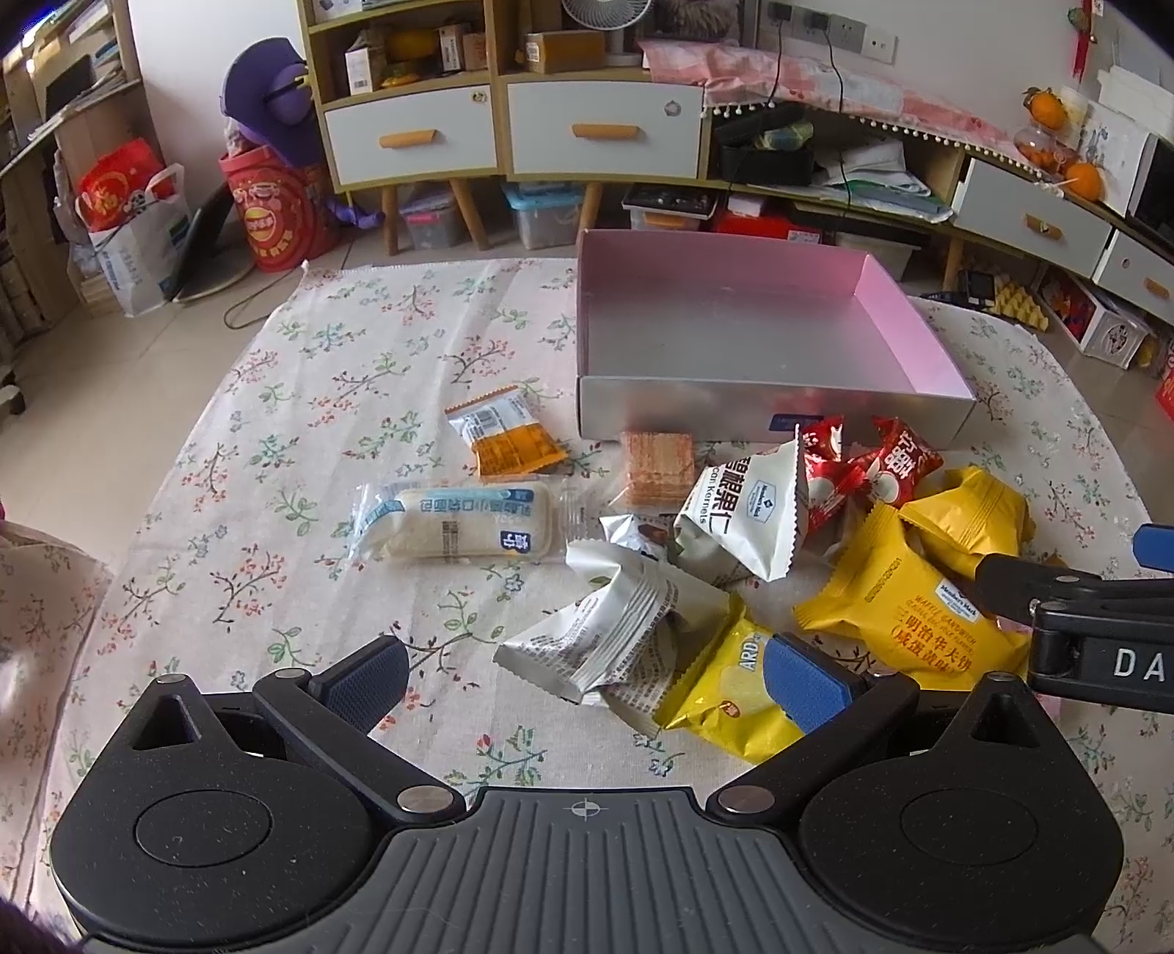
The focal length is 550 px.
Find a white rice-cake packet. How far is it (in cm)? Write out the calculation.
Location: (463, 522)
Edges: (352, 518), (585, 518)
Size in the image = 585 - 352 = 233 px
True size ≈ 12.3 cm
Depth = focal length * true size / size in the image = 550 * 12.3 / 233 = 29.0 cm
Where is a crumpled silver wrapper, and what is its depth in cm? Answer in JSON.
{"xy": [610, 632], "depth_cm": 20.3}
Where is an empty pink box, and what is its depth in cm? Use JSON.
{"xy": [742, 331], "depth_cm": 38.4}
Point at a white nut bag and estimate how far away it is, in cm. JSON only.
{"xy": [756, 507], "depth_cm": 22.7}
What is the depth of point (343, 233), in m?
1.167
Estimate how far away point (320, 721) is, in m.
0.076
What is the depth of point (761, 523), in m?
0.222
